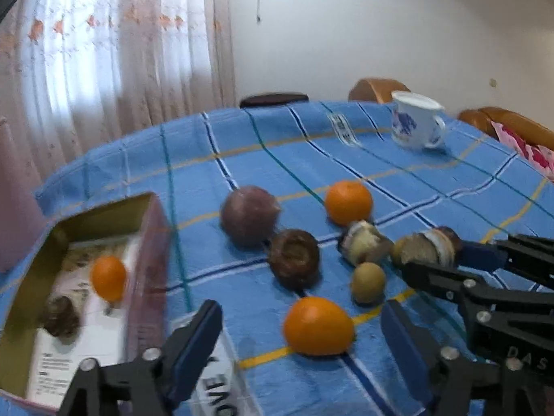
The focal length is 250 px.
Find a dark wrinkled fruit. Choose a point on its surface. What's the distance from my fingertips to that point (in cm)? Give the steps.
Where the fingertips would meet: pixel (300, 302), depth ≈ 13.1 cm
Dark wrinkled fruit: pixel (293, 258), depth ≈ 17.1 cm
Forward = object depth − fingertip depth = 17.1 − 13.1 = 4.0 cm
Right of the fingertips ≈ -0.5 cm
Down from the fingertips ≈ -2.1 cm
Straight-line distance = √(forward² + right² + down²) = √(4.0² + (-0.5)² + (-2.1)²) = 4.5 cm
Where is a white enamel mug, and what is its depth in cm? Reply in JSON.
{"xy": [419, 124], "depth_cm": 37.6}
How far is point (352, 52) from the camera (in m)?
1.874
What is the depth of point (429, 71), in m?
1.862
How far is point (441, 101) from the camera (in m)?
2.044
